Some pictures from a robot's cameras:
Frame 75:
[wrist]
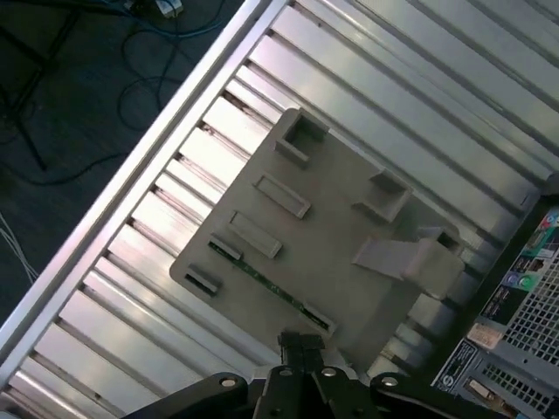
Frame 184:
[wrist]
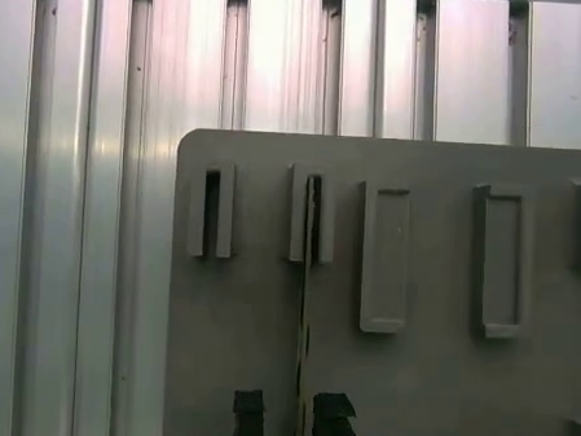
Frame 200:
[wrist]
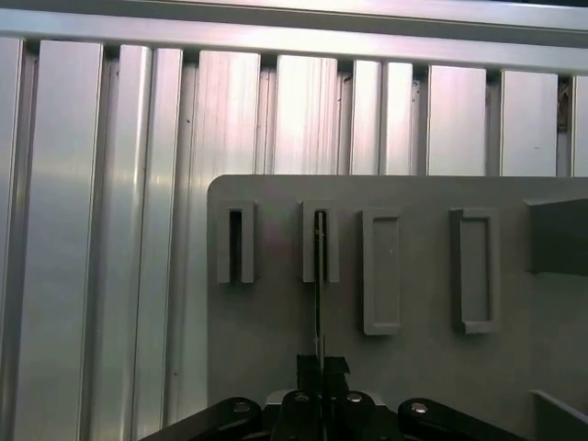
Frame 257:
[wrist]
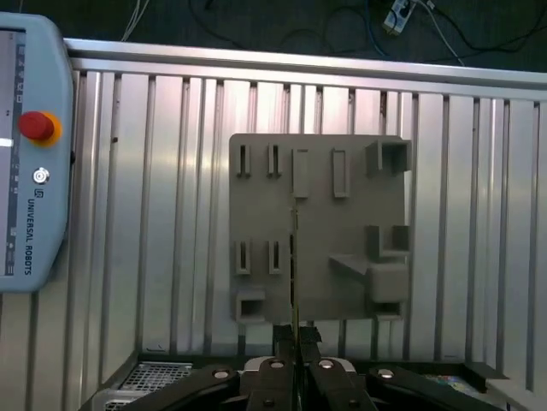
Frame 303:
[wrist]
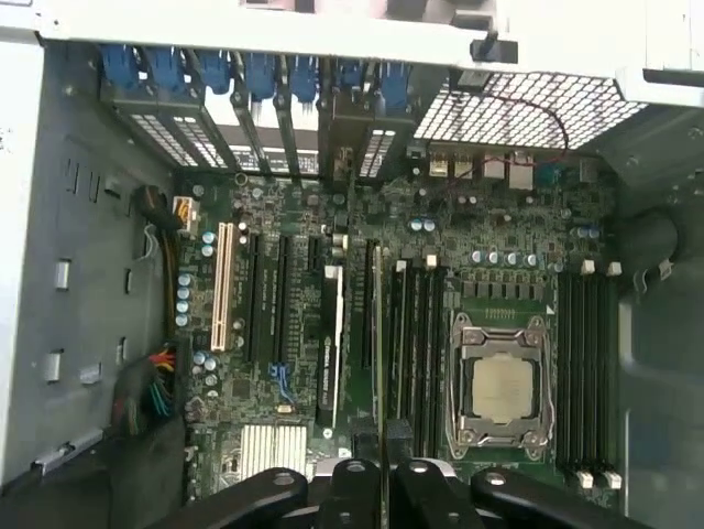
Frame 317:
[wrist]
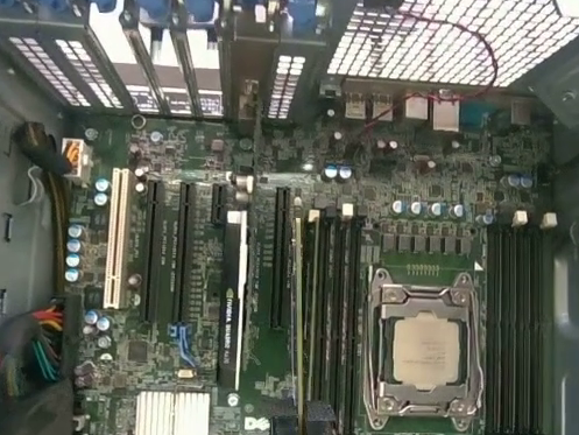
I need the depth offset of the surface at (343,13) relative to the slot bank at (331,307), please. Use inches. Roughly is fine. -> About -3 inches.
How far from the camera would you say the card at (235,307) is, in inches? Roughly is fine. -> About 9 inches.
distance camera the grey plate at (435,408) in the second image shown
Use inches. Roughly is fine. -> About 8 inches.
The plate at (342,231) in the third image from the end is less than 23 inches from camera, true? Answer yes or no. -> Yes.
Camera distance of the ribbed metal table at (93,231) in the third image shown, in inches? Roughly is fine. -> About 7 inches.
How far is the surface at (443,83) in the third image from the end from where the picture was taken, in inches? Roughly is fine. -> About 17 inches.
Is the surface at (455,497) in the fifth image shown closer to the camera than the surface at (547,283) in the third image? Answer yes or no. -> Yes.
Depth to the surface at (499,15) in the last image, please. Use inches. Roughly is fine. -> About 8 inches.
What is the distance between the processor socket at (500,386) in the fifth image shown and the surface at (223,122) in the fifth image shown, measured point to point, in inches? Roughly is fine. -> About 10 inches.
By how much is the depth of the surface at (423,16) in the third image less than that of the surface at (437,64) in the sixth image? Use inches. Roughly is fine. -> 3 inches.
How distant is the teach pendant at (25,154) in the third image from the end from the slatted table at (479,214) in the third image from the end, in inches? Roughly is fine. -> About 21 inches.
